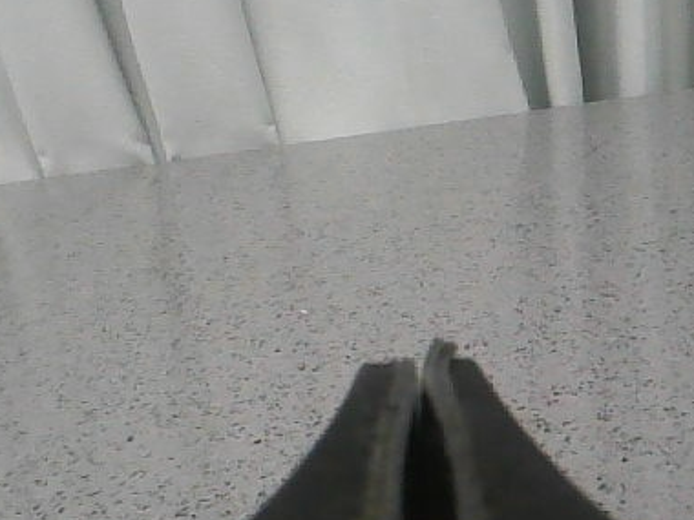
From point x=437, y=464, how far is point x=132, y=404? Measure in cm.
26.9 centimetres.

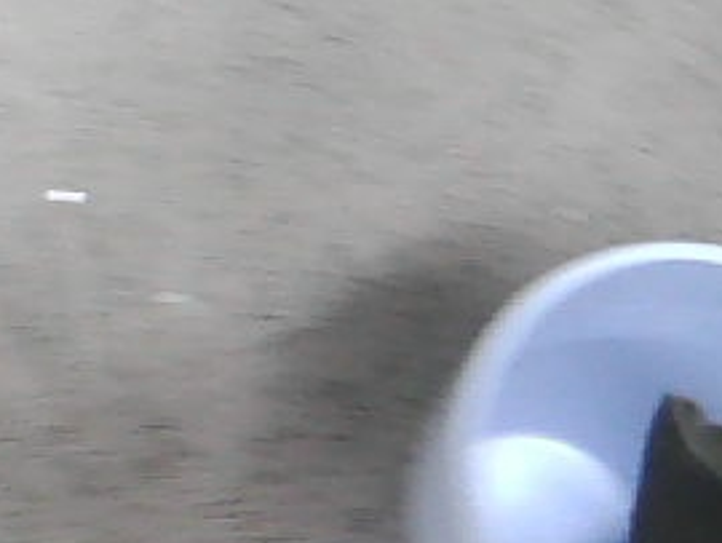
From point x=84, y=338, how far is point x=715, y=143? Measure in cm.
16.6 centimetres.

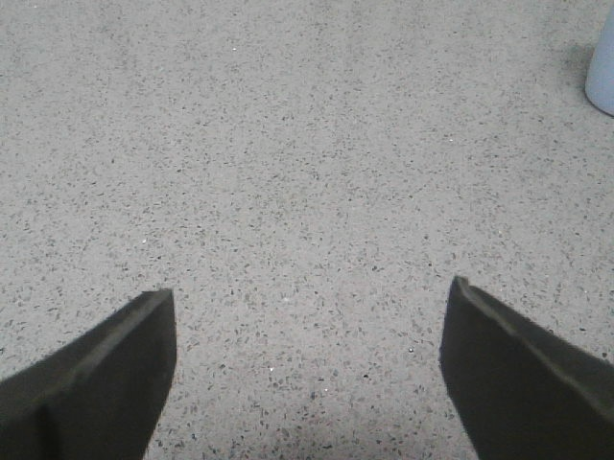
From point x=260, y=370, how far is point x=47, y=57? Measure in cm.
33.3 centimetres.

